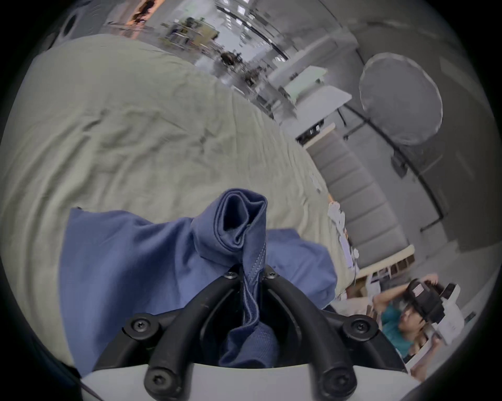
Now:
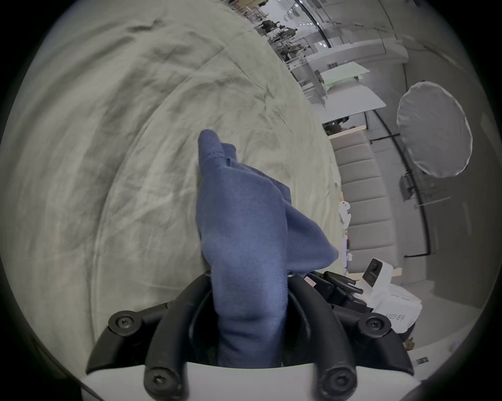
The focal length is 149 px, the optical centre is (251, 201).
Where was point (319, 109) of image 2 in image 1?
[291, 123]
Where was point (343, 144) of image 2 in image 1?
[319, 148]
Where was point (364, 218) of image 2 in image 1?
[361, 211]
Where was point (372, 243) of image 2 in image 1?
[374, 232]
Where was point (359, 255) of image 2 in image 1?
[367, 248]
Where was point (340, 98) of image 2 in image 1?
[308, 105]
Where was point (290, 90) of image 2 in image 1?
[241, 120]
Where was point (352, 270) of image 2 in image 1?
[364, 264]
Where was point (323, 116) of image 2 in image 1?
[296, 128]
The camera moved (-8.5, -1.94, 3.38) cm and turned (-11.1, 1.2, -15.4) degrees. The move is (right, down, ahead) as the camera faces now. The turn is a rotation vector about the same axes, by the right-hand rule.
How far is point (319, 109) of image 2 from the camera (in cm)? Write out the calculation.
Match in image 1: (291, 123)
Lens distortion: too large to triangulate
Depth by eye ≈ 264.1 cm
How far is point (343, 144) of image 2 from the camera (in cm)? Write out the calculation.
Match in image 1: (319, 148)
Lens distortion: too large to triangulate
Depth by eye ≈ 104.0 cm
